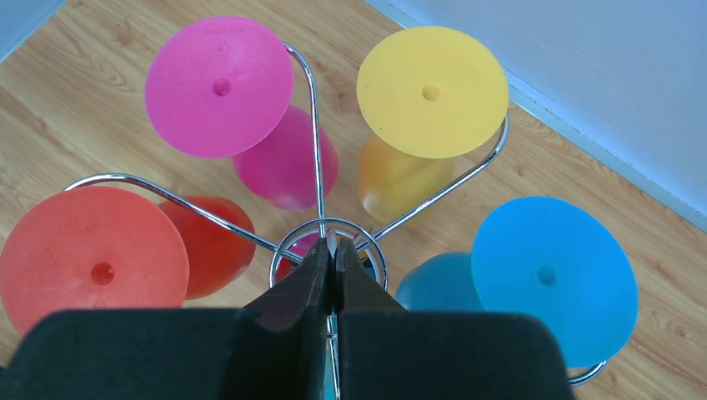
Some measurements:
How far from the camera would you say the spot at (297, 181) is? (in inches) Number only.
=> 10.5
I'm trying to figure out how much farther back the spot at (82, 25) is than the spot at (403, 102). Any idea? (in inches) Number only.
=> 14.0
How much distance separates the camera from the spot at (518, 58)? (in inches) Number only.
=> 20.5
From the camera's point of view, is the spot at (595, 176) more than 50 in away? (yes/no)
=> No.
